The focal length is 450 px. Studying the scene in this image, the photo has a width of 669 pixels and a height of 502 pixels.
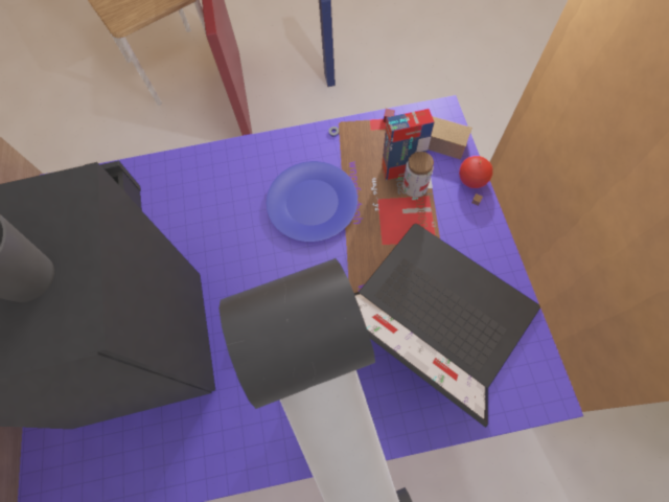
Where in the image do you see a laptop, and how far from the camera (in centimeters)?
[444, 318], 95.5 centimeters

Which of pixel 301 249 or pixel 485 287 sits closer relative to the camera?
pixel 485 287

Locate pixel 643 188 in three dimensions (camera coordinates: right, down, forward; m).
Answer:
(0.616, -0.124, 0.894)

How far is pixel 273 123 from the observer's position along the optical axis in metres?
2.308

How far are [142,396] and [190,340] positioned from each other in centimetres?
12.3

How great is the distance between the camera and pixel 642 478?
162.1 centimetres

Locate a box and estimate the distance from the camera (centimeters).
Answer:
(448, 138), 108.1 centimeters

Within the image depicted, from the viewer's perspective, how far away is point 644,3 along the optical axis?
80.3 cm

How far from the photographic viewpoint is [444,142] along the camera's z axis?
1.089 meters

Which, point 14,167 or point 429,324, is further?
point 14,167

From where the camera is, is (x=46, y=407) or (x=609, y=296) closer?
(x=46, y=407)

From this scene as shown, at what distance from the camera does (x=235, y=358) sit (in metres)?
0.281

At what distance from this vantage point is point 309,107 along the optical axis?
92.15 inches

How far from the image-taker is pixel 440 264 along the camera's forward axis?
1.004 m

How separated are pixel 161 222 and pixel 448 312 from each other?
0.706m

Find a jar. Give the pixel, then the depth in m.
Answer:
(418, 174), 0.993 m

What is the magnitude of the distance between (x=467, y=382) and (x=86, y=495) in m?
0.762

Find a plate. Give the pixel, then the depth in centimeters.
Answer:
(312, 201), 108.9 centimeters

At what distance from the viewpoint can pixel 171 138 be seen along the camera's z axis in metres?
2.296

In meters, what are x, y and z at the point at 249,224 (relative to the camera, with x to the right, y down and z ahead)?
(-0.204, -0.064, 1.076)

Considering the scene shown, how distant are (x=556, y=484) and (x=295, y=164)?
1481 mm
